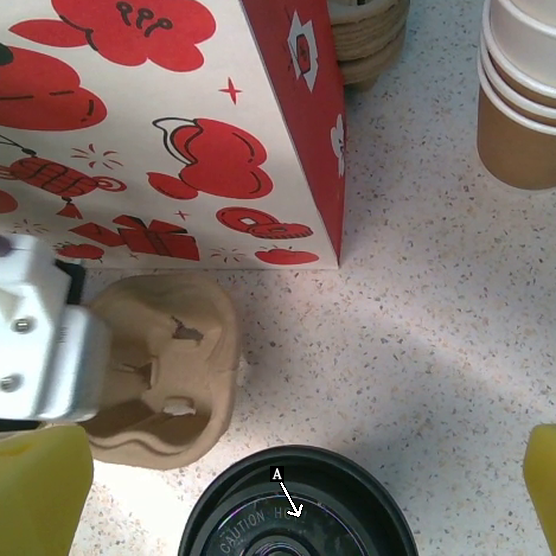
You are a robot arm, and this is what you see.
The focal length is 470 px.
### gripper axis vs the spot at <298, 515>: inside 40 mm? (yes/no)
No

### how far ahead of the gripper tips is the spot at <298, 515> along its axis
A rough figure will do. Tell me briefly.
Roughly 36 mm.

